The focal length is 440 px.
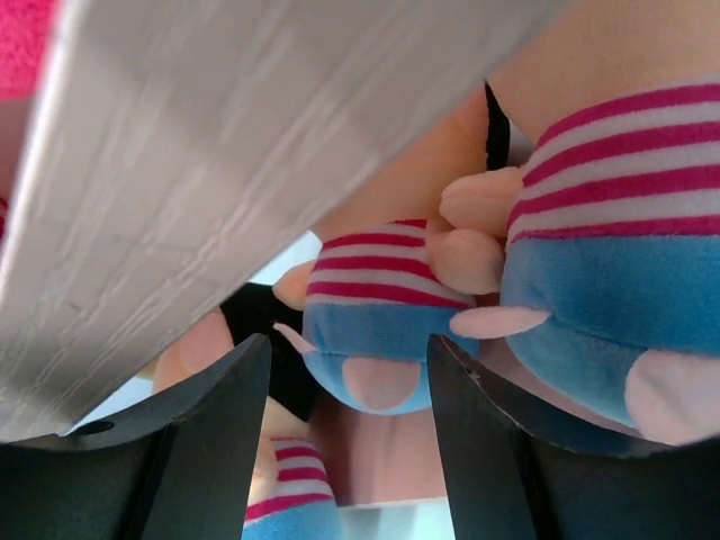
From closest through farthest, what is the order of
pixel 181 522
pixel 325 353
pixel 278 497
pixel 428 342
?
pixel 181 522 → pixel 428 342 → pixel 325 353 → pixel 278 497

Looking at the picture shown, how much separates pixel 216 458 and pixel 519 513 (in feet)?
0.187

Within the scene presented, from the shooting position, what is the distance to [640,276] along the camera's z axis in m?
0.092

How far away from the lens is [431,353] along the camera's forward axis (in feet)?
0.460

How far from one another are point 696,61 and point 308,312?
14.8cm

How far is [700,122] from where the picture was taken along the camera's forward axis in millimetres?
89

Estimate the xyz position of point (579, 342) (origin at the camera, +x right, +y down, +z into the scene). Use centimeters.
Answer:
(5.3, 1.6, 10.5)

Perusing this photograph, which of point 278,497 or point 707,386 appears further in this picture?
point 278,497

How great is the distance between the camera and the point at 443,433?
0.396ft

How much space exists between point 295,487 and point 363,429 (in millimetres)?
52

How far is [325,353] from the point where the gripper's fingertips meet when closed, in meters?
0.031

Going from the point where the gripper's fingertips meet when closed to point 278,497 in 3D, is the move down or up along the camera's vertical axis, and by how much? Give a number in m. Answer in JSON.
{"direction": "down", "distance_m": 0.083}

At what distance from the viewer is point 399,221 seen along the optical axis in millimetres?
179

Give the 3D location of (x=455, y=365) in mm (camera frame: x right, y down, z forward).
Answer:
(23, 22, 108)

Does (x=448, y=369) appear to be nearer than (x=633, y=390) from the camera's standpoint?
No

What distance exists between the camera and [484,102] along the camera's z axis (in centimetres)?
17.1

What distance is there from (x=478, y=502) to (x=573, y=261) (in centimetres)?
5.9

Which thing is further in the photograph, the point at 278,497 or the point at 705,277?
the point at 278,497

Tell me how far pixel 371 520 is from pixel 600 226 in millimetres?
217

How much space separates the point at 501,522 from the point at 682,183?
7.4cm

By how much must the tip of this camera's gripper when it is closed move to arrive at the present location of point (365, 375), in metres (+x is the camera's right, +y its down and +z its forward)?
(0.006, 0.017, 0.013)

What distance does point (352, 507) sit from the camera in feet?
0.799

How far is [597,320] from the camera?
10.0 centimetres

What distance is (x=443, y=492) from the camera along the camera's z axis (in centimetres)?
19.1

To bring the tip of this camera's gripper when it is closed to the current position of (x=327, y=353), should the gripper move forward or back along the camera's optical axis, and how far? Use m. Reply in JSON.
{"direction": "forward", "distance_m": 0.025}

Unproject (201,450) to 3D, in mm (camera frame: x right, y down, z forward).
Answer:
(-29, 32, 79)

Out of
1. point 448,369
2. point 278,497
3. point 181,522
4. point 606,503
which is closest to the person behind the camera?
point 606,503
